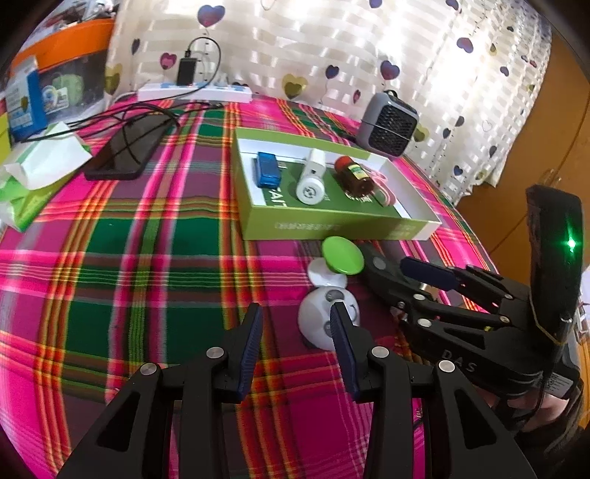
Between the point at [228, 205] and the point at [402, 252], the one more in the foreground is the point at [228, 205].
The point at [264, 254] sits 17.3 centimetres from the camera.
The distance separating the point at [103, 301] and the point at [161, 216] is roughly 8.5 centimetres.
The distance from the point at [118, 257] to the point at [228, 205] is 10.5 centimetres.
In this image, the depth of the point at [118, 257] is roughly 12.8 centimetres.
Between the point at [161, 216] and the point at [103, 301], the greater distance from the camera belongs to the point at [161, 216].
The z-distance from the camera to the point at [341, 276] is 17.1 centimetres.
